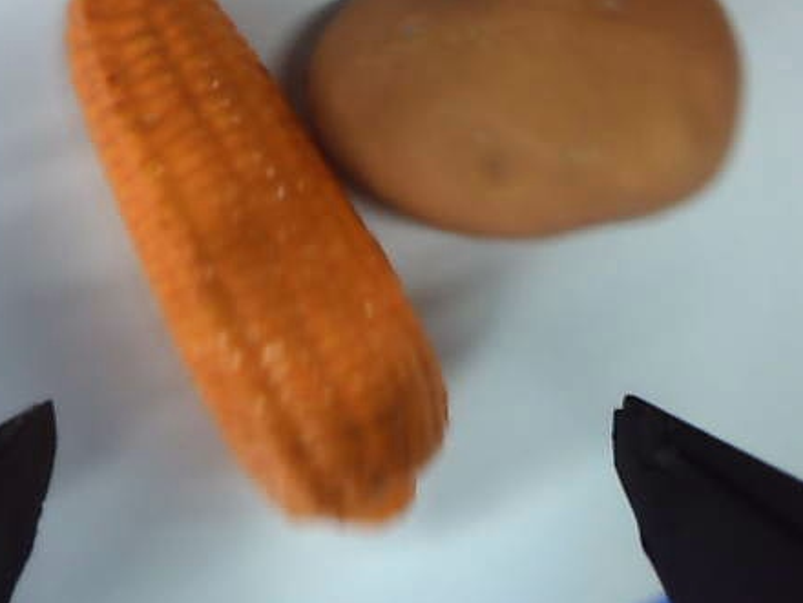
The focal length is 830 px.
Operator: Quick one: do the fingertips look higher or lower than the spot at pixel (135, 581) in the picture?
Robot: higher
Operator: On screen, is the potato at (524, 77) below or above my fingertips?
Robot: above
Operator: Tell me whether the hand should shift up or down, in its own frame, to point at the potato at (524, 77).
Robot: up
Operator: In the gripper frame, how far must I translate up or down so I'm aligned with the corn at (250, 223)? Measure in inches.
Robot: 0.9 in up
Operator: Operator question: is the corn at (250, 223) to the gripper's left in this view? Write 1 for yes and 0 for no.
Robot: 1
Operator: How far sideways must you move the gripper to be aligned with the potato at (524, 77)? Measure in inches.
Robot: 1.4 in to the right
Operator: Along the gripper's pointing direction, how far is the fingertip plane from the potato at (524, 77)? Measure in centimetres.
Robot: ~4.2 cm
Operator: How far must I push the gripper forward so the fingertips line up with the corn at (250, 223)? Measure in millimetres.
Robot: ~32 mm
